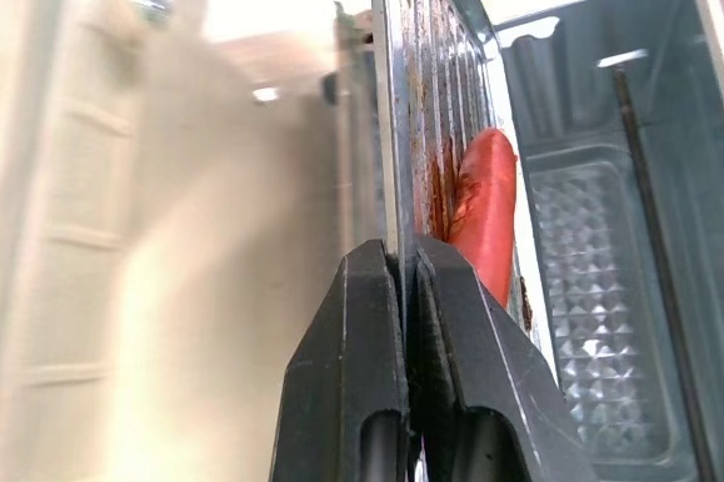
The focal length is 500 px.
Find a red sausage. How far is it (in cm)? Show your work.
Pixel: (482, 226)
Endpoints: (454, 215), (513, 218)
Size in the image = sqrt((513 - 454)^2 + (218 - 215)^2) = 59 px
Physical size ≈ 1.5 cm
Depth = focal length * physical size / size in the image = 500 * 1.5 / 59 = 12.7 cm
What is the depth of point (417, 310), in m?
0.08
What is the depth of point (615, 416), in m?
0.33
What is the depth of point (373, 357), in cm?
6.2
